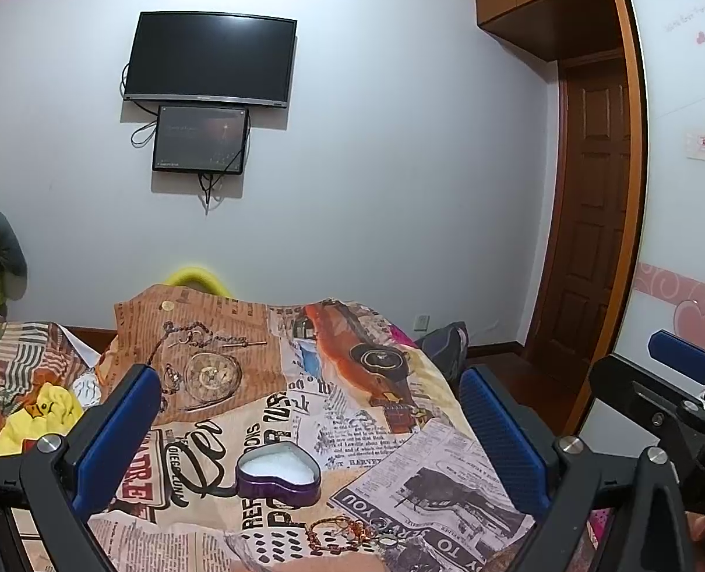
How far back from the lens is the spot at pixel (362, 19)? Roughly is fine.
Around 1.4 metres
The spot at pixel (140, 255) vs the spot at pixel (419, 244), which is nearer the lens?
The spot at pixel (140, 255)
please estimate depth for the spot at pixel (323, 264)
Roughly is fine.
Around 1.7 metres
